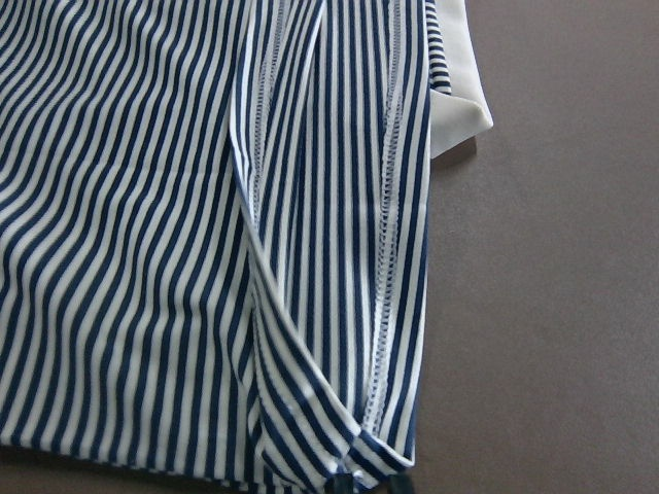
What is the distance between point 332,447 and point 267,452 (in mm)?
21

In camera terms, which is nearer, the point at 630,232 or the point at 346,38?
the point at 630,232

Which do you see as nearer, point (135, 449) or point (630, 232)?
point (135, 449)

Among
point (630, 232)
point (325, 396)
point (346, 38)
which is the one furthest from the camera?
point (346, 38)

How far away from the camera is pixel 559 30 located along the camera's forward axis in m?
0.290

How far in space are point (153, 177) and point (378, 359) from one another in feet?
0.403

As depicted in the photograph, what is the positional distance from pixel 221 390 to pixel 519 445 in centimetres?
10.9

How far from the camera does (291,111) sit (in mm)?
222

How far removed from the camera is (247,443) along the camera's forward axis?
0.162m

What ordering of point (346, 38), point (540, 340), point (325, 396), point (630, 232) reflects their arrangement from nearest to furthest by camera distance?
point (325, 396)
point (540, 340)
point (630, 232)
point (346, 38)

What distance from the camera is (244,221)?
0.638 feet

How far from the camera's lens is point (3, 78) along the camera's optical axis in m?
0.230

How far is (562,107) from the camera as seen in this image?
0.848ft

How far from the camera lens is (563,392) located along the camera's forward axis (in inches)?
7.24

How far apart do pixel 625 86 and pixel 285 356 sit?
0.820ft

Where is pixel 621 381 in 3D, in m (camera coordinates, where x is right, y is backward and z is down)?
(0.115, -0.188, 0.054)

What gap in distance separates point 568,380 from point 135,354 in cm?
16.5

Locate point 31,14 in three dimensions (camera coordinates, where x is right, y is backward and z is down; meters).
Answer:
(-0.158, -0.250, -0.122)

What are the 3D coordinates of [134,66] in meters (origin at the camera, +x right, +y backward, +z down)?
(-0.098, -0.238, -0.090)

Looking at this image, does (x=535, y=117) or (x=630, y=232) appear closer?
(x=630, y=232)

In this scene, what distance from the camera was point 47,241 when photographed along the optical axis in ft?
0.609

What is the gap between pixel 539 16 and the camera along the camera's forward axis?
29.4cm
